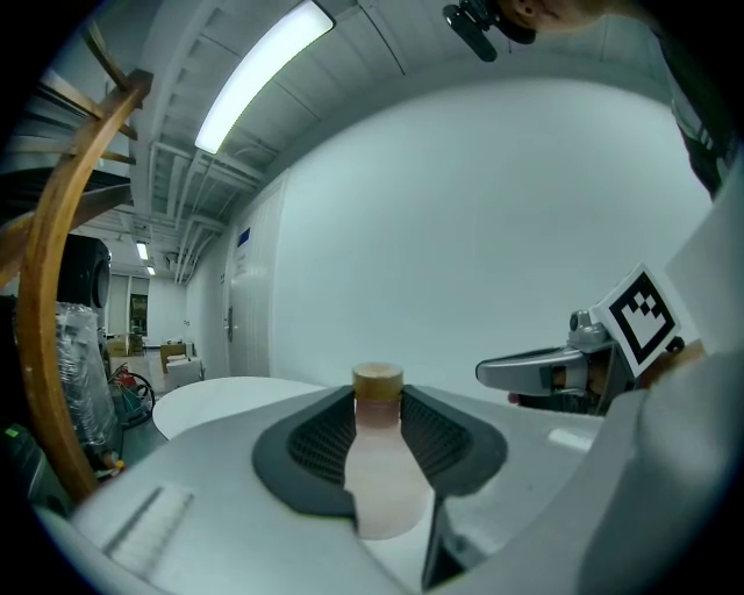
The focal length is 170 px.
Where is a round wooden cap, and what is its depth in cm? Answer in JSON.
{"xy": [376, 381], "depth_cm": 9.1}
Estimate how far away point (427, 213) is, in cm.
52.8
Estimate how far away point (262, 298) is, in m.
1.017
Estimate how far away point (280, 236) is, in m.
0.953
